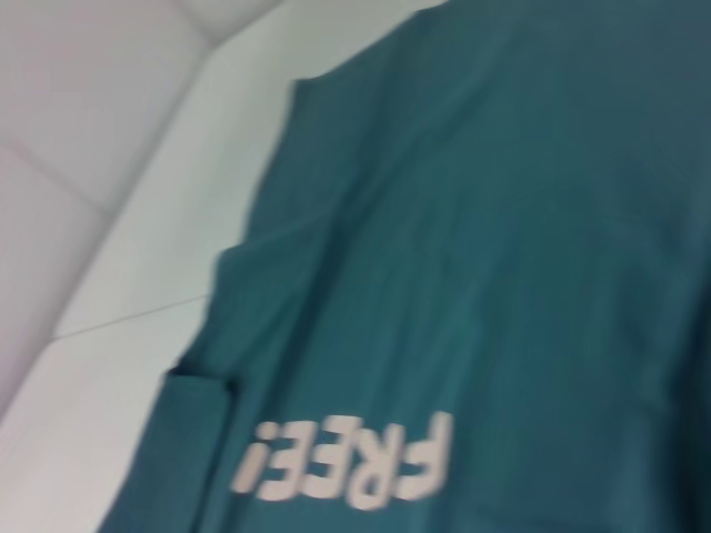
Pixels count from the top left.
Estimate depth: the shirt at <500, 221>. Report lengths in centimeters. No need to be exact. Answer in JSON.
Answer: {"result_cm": 44}
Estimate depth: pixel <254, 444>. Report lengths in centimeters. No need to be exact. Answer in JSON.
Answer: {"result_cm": 47}
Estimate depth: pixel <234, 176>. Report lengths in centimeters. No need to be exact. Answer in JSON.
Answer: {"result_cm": 80}
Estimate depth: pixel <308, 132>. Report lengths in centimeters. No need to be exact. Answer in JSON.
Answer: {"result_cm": 72}
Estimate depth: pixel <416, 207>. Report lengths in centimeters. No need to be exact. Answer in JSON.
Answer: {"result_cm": 51}
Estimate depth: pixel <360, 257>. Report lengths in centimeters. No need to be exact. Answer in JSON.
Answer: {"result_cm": 52}
